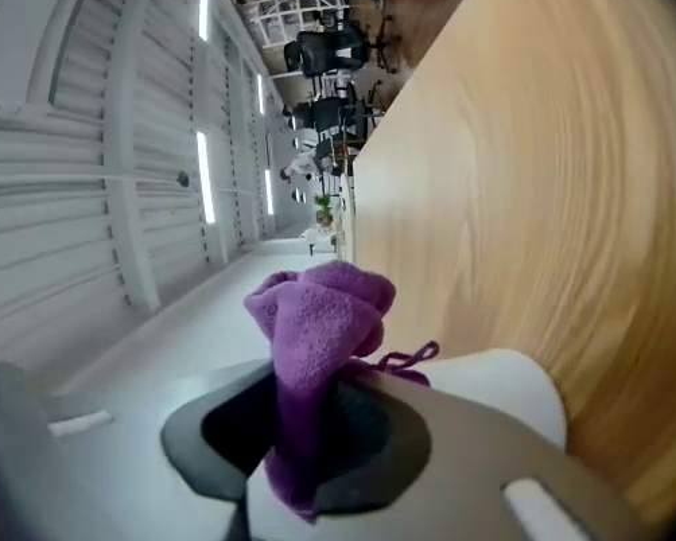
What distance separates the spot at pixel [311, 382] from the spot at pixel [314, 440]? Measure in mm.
34 millimetres

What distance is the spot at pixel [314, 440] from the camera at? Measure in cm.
8.1 centimetres

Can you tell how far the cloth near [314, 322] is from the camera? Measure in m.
0.084 metres

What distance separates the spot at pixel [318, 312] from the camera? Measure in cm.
8.6 centimetres

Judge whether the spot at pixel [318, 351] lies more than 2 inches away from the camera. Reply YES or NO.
YES

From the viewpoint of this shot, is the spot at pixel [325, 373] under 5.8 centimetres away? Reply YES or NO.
NO

